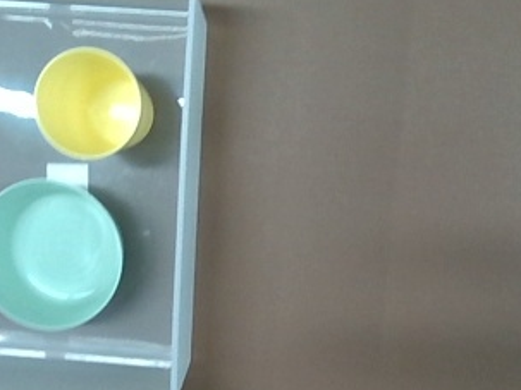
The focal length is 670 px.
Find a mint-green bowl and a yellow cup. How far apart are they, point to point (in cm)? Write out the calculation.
Mint-green bowl: pixel (47, 241), depth ≈ 56.8 cm
Yellow cup: pixel (91, 102), depth ≈ 54.5 cm
Offset in the image plane ≈ 12.2 cm
Depth offset = 56.8 - 54.5 = 2.3 cm
Total distance = √(offset in the image plane² + depth offset²) = √(12.2² + 2.3²) = 12.4 cm
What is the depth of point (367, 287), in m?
0.568
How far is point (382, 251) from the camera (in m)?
0.563
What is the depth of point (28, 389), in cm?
51.7
